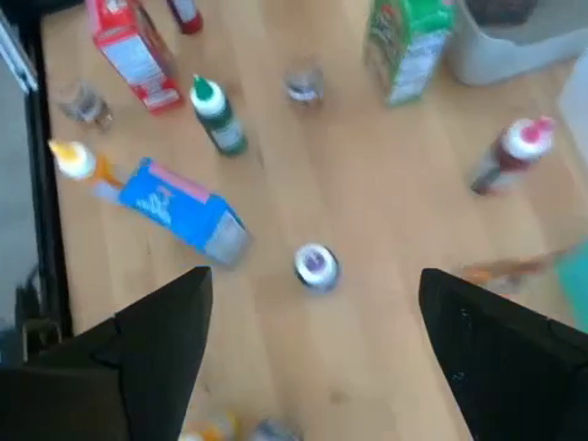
point (350, 326) observed depth - 38 centimeters
point (371, 254) vs point (5, 287) closest - point (371, 254)
point (93, 65) camera range - 48 centimeters
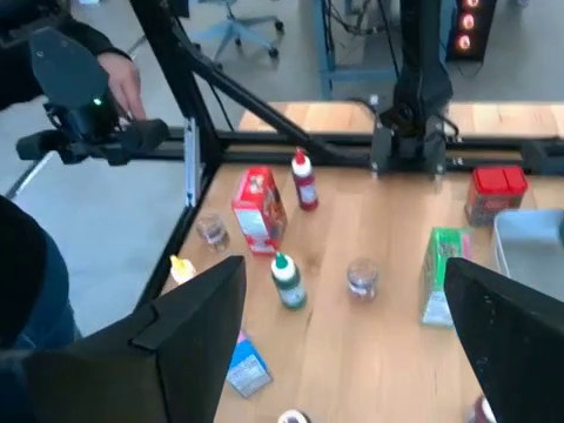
point (228, 306) observed depth - 9 centimeters
point (469, 176) vs point (295, 282) closest - point (295, 282)
point (167, 217) camera range - 188 centimeters
